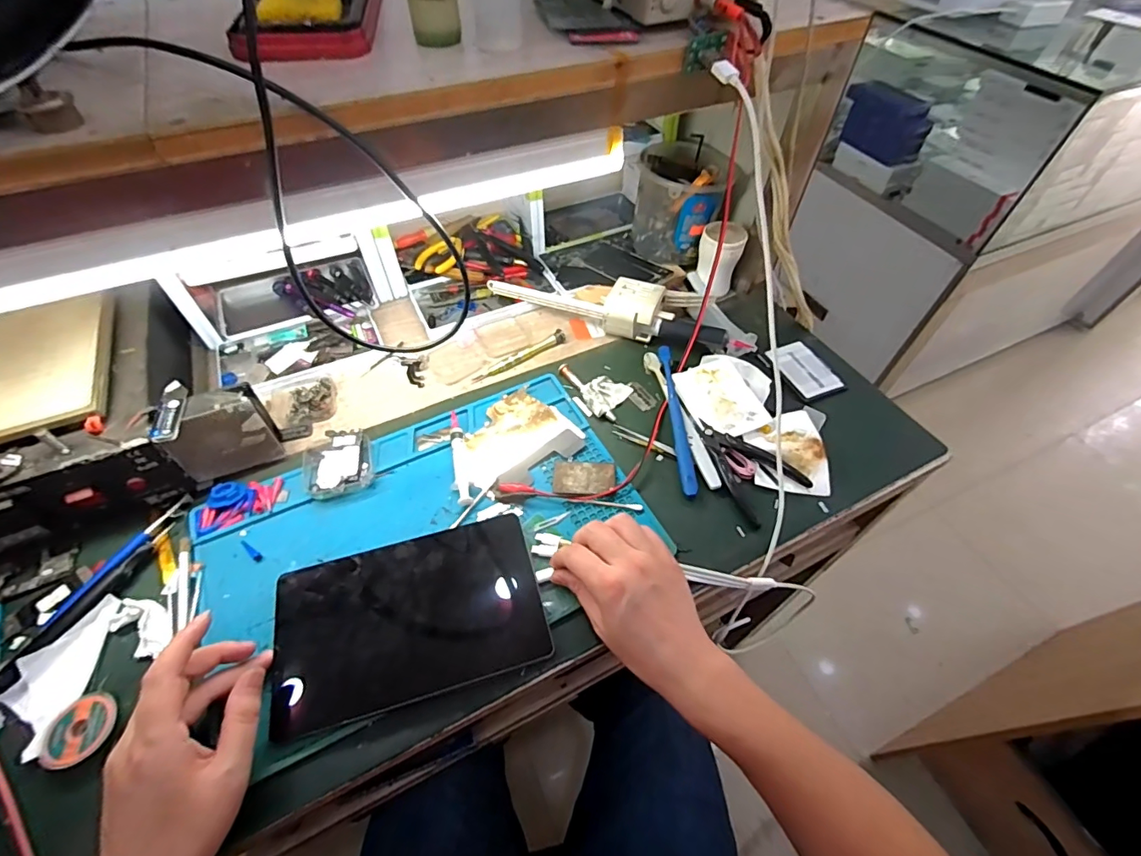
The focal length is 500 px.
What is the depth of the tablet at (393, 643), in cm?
40.3
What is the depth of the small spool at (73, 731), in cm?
35.1
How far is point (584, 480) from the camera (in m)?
0.492
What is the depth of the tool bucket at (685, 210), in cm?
67.5
